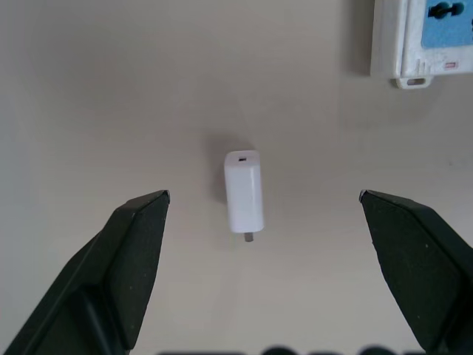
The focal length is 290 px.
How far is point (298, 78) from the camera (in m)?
0.189
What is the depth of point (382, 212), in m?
0.089
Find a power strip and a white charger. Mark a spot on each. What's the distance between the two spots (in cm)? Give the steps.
Power strip: pixel (423, 37), depth ≈ 14.8 cm
White charger: pixel (242, 164), depth ≈ 17.9 cm
Difference across the image ≈ 11.2 cm
Depth difference = 17.9 − 14.8 = 3.1 cm
Straight-line distance = √(difference across the image² + depth difference²) = √(11.2² + 3.1²) = 11.6 cm
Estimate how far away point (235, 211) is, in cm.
18.8
